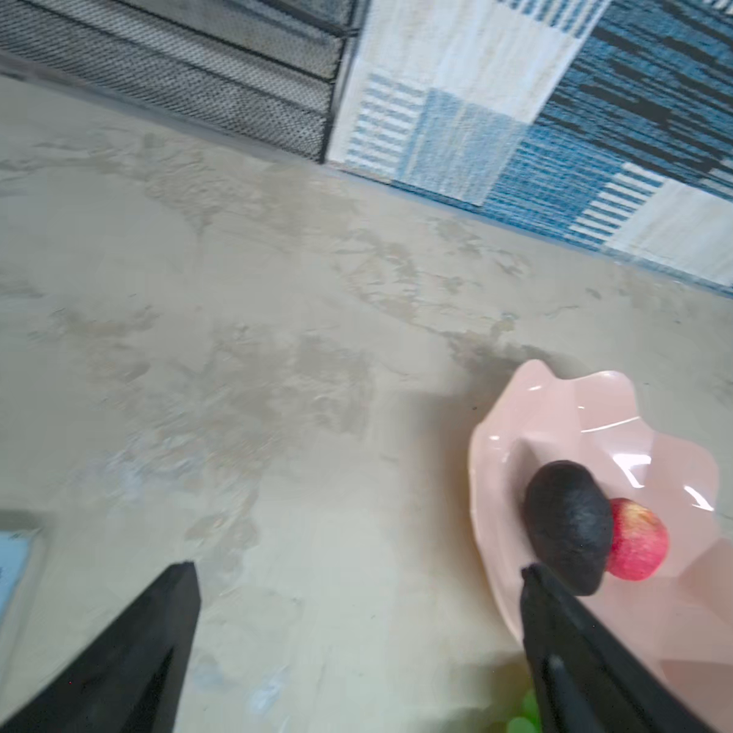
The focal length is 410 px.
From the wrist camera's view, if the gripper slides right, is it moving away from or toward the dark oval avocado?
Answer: Toward.
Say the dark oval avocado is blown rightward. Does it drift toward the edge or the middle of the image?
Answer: The edge.
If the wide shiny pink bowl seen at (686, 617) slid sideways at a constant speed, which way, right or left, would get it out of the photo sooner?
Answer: Right.
